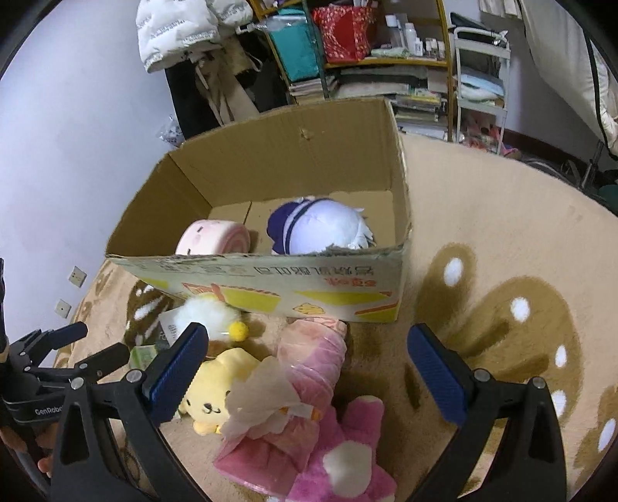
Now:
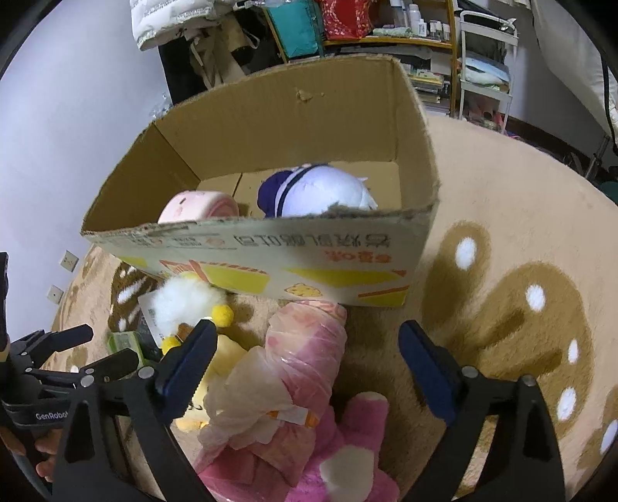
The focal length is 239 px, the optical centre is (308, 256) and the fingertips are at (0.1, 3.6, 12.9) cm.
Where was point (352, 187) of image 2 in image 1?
[349, 219]
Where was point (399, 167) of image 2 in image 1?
[393, 196]
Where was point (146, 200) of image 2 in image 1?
[164, 227]
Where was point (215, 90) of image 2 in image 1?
[226, 127]
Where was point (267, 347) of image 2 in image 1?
[279, 356]
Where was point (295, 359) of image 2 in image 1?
[302, 366]
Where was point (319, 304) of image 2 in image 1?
[322, 321]
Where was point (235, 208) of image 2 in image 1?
[246, 235]
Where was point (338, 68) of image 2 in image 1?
[337, 109]
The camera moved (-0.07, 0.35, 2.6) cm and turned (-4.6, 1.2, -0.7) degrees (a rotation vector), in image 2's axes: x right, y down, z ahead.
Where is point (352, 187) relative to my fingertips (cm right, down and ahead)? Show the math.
Same point in image 1: (349, 219)
Lens distortion: too large to triangulate
Depth by eye ≈ 14.7 cm
Right of the camera ≈ 2.8 cm
Down from the camera ≈ -4.4 cm
Offset = (right, down, depth) − fingertips = (2.8, -4.4, 14.7) − (0.1, 3.6, 12.9) = (2.7, -8.0, 1.8) cm
Between the fingers? no
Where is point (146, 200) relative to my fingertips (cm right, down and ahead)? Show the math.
Same point in image 1: (164, 227)
Lens distortion: too large to triangulate
Depth by eye ≈ 20.1 cm
Right of the camera ≈ -16.8 cm
Down from the camera ≈ -5.7 cm
Offset = (right, down, depth) − fingertips = (-16.8, -5.7, 20.1) − (0.1, 3.6, 12.9) = (-16.9, -9.3, 7.2) cm
Between the fingers? no
